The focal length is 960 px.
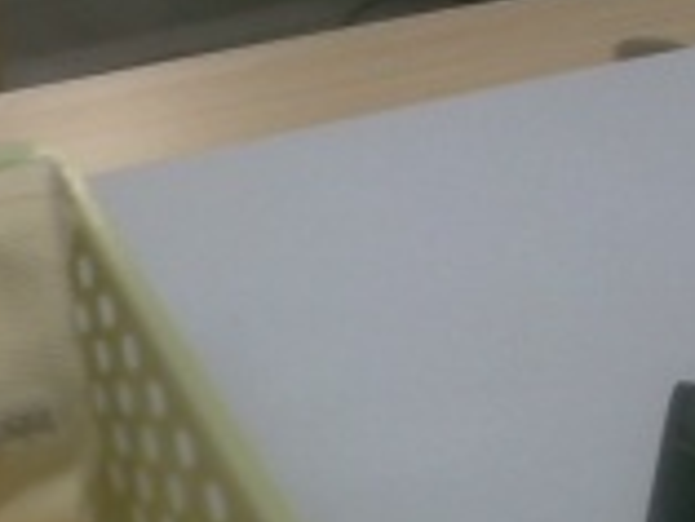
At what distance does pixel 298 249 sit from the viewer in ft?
1.192

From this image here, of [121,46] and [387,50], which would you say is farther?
[121,46]

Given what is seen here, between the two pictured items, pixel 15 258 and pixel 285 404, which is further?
pixel 285 404

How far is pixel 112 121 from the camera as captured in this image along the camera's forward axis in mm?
437

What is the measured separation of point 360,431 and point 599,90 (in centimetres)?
24.7

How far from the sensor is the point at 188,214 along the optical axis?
0.366 metres

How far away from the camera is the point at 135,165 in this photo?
41.5cm

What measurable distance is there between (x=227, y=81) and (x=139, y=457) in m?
0.290

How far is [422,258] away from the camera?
372 mm

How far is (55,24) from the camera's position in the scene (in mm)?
1717

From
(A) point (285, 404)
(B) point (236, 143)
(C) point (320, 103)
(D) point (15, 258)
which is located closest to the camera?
(D) point (15, 258)

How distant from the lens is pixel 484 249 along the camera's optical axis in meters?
0.383

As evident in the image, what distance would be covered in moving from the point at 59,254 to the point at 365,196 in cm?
20.5

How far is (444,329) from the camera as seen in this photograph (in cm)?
34.5

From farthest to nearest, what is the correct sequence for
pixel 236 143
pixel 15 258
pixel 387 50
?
pixel 387 50
pixel 236 143
pixel 15 258

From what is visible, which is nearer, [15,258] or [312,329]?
[15,258]

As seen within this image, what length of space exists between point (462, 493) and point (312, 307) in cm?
8.5

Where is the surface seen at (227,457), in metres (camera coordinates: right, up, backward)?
(-0.022, -0.037, -0.180)

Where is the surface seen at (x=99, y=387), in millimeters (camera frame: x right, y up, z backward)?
(-62, -31, -234)

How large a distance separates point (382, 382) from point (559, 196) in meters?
0.136

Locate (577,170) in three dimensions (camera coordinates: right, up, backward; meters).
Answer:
(0.090, 0.036, -0.434)

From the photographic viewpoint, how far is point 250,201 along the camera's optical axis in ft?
1.244

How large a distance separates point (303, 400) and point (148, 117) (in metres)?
0.192
